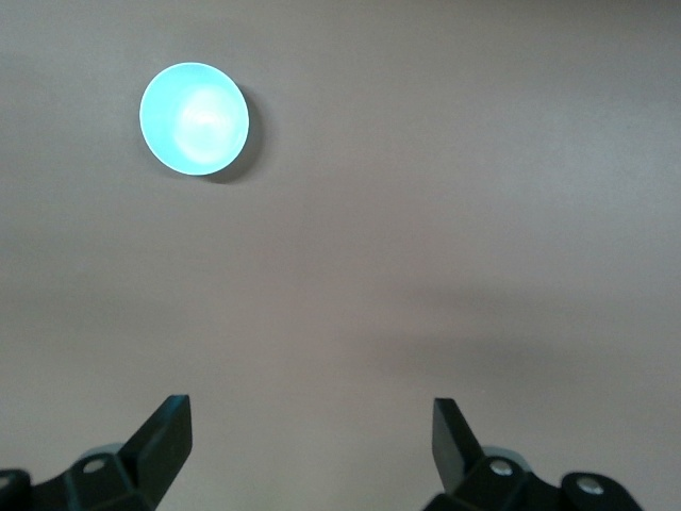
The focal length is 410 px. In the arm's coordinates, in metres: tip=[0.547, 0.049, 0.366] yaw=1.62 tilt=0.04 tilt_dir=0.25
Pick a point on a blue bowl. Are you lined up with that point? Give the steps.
Blue bowl: at (195, 117)
Going straight down, the gripper lands at: (329, 259)
Gap right in the image ≈ -0.156 m
Gap up in the image ≈ 0.176 m
Image right, in the arm's axes = (cos(yaw), sin(yaw)) = (cos(1.62), sin(1.62)) = (-0.049, 0.999)
Image up, in the arm's axes = (-sin(yaw), cos(yaw)) = (-0.999, -0.049)
Move = gap right × image right + gap up × image up = -0.156 × (-0.049, 0.999) + 0.176 × (-0.999, -0.049) = (-0.168, -0.164) m
New position = tip + move = (0.547, 0.049) + (-0.168, -0.164) = (0.379, -0.115) m
Length of the move = √((-0.168)² + (-0.164)²) = 0.235 m
Lined up (within 0.02 m)? 0.235 ≥ 0.02, so no
